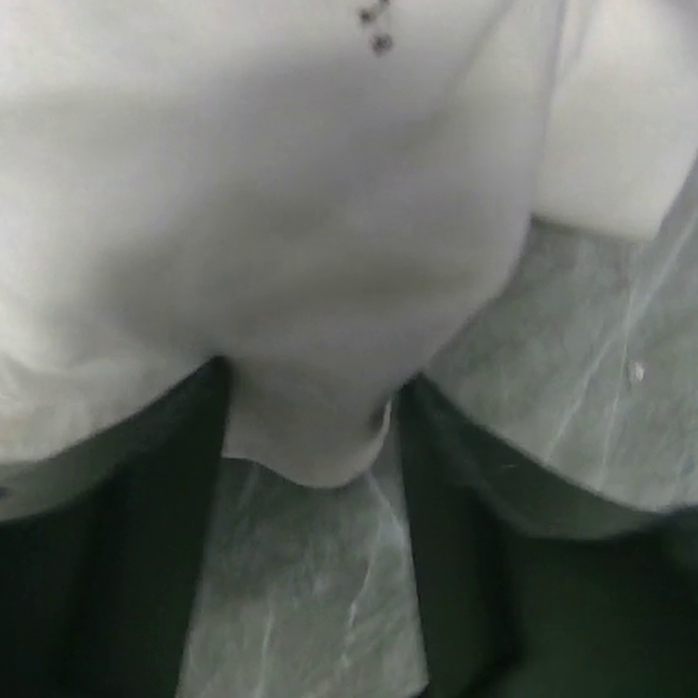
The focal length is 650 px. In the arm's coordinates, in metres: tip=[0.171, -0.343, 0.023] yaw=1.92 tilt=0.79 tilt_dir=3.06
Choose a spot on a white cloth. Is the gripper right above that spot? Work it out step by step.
White cloth: pixel (120, 147)
Where the gripper would land: (308, 379)
Error right in the image: about -0.040 m
Error up in the image: about 0.050 m
Image right, in the arm's axes = (cos(yaw), sin(yaw)) = (cos(1.92), sin(1.92)) = (-0.342, 0.940)
Image up, in the arm's axes = (-sin(yaw), cos(yaw)) = (-0.940, -0.342)
Move = error right * image right + error up * image up = -0.040 * (-0.342, 0.940) + 0.050 * (-0.940, -0.342) = (-0.033, -0.055) m
New position = tip + move = (0.171, -0.343) + (-0.033, -0.055) = (0.138, -0.398) m
Length of the move = sqrt((-0.033)^2 + (-0.055)^2) = 0.064 m
Lined up (within 0.02 m)? 0.064 >= 0.02, so no
